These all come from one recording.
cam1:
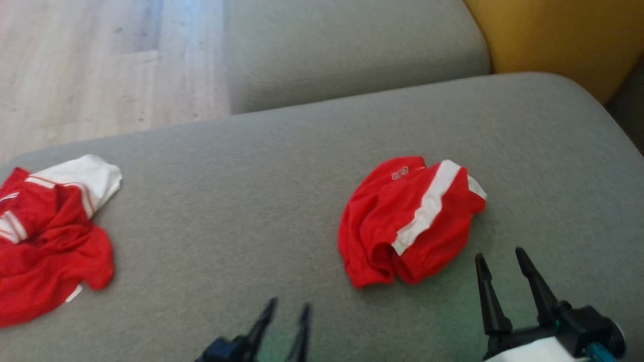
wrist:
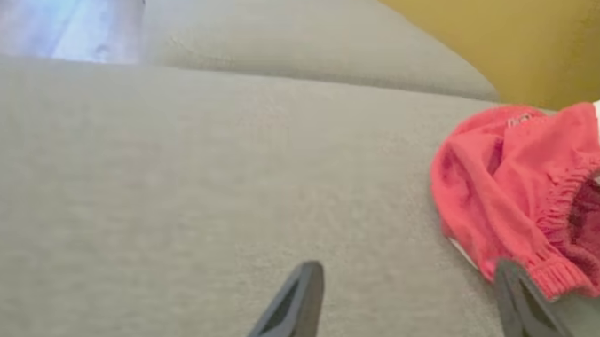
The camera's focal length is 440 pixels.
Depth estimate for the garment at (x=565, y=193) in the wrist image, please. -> 18.7 cm
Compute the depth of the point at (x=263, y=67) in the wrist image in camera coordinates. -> 61.8 cm
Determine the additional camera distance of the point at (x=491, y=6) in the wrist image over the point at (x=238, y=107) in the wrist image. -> 51.5 cm
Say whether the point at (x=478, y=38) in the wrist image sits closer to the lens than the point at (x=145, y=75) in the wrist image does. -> nope
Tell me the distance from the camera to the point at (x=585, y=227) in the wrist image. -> 20.9 cm
